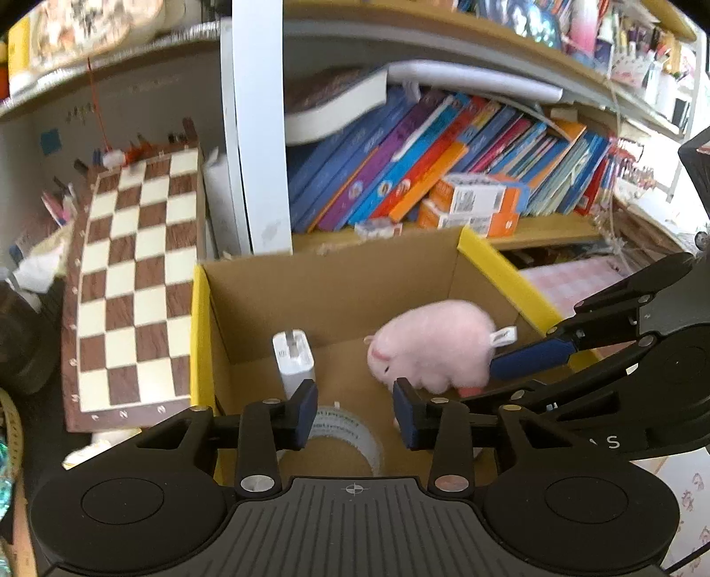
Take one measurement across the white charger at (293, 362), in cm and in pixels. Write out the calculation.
True size ≈ 2.8 cm
Endpoints: (278, 366), (313, 357)
Size in pixels = sqrt((313 - 278)^2 + (366 - 357)^2) = 36 px
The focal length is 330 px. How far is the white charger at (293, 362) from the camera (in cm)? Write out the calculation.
Distance from the camera = focal length * true size / size in pixels = 330 * 2.8 / 36 = 25.7 cm
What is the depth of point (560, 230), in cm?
50.8
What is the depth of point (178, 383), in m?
0.221
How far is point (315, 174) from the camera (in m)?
0.375
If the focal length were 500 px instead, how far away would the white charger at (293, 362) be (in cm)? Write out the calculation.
Distance from the camera = focal length * true size / size in pixels = 500 * 2.8 / 36 = 38.9 cm
